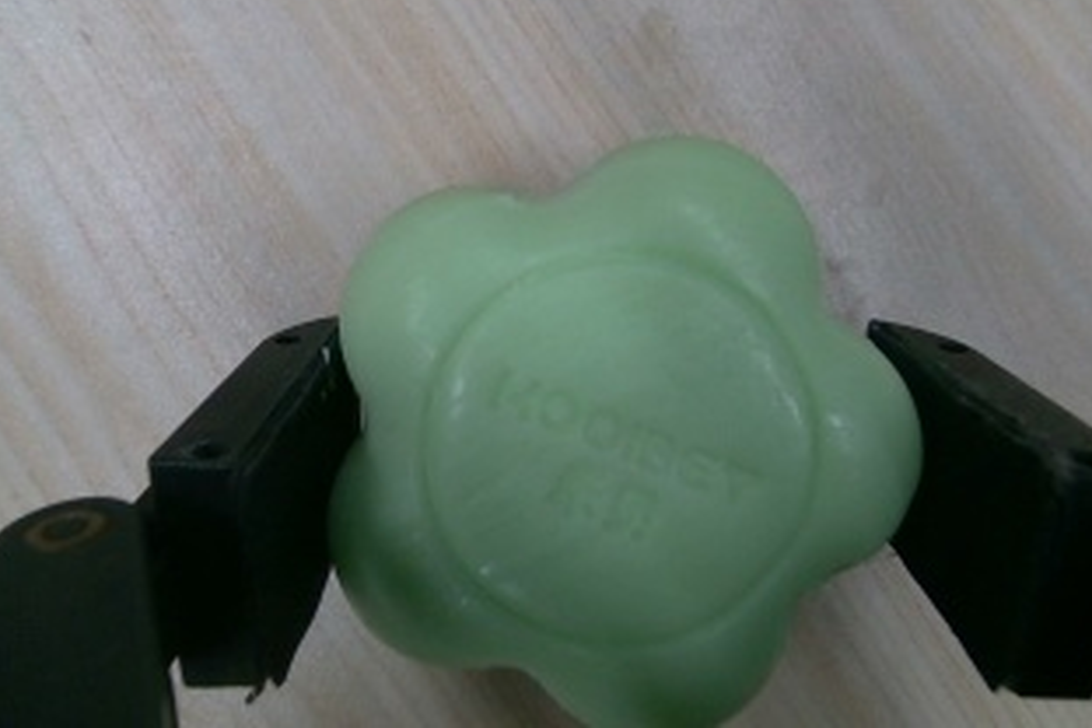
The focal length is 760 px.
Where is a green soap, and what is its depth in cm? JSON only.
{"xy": [631, 460], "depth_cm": 6.5}
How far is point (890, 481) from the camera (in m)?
0.066
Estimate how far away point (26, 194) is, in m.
0.106
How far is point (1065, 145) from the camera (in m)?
0.109
